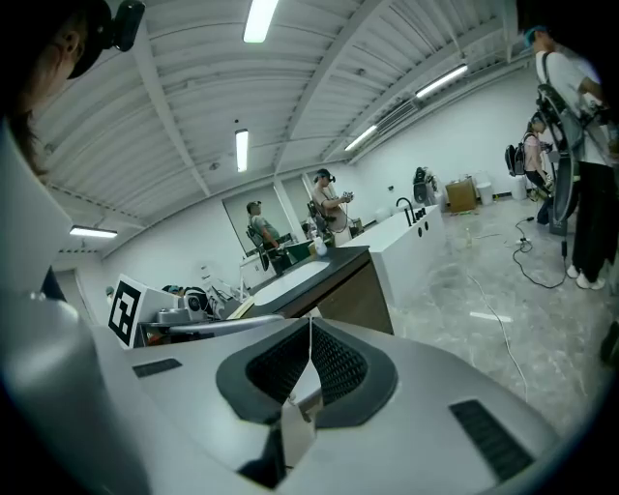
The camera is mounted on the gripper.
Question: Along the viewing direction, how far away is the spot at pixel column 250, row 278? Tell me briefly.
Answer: 10.8 ft.

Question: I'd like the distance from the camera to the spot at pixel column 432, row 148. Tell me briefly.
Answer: Somewhere near 8.7 ft.

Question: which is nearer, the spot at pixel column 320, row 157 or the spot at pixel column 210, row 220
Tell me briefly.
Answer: Should be the spot at pixel column 210, row 220.

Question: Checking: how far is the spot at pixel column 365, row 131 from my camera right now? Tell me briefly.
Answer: Maybe 10.0 ft.

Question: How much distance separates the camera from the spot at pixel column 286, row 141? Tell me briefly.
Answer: That's 8.3 ft.

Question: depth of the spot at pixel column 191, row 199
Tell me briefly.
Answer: 9.7 ft or so.

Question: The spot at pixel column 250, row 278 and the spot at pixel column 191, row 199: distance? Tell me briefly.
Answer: roughly 8.3 ft

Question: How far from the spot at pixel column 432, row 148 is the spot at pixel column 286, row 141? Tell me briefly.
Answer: It comes to 12.0 ft.

